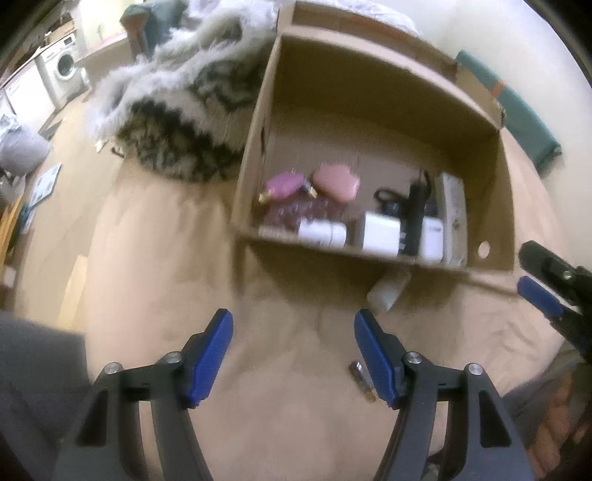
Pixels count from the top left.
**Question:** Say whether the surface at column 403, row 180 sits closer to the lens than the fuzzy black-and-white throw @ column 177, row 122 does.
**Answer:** No.

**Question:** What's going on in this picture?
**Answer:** Black grippers with blue tips reach over a light tan surface holding a couple of small items, with an open cardboard box of assorted small things and a fuzzy throw behind them.

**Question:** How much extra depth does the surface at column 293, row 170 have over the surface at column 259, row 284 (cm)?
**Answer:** Roughly 3.2 cm.

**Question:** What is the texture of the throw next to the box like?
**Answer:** Shaggy and fluffy

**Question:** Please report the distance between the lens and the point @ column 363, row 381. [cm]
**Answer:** Roughly 17.7 cm.

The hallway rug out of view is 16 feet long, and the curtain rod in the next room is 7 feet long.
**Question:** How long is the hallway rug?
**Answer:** The hallway rug is 16 feet long.

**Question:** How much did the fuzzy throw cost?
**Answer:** I can't tell the throw's price from a photo.

